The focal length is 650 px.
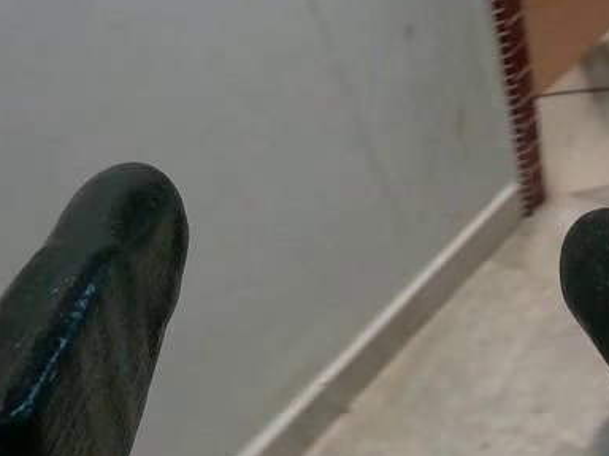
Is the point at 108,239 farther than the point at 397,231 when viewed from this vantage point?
No

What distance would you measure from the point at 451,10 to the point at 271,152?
355 mm

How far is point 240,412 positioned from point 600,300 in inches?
34.08

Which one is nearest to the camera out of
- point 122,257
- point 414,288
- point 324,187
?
point 122,257

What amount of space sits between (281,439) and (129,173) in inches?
36.33

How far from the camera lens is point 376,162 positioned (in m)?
0.921

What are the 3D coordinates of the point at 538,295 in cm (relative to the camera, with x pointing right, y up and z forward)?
(38.7, -11.2, 105.6)

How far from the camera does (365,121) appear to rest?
887mm

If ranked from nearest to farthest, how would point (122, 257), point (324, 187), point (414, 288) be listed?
point (122, 257)
point (324, 187)
point (414, 288)

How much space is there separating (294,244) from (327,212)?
0.065 meters

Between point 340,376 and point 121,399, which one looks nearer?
point 121,399

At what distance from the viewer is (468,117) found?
1009 mm

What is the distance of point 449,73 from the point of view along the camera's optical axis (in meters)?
0.955

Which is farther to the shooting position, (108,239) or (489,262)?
(489,262)

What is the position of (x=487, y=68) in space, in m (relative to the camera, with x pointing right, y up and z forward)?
(0.292, 0.254, 1.002)

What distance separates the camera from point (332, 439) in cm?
100.1

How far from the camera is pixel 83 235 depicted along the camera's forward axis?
7.9cm

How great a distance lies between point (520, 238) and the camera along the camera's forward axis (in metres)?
1.147

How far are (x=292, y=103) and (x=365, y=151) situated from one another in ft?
0.468

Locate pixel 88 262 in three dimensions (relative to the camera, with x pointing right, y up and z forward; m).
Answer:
(-0.024, -0.004, 0.073)

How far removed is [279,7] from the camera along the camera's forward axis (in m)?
0.767

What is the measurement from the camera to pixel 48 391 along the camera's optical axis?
0.061m

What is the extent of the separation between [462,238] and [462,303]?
110mm
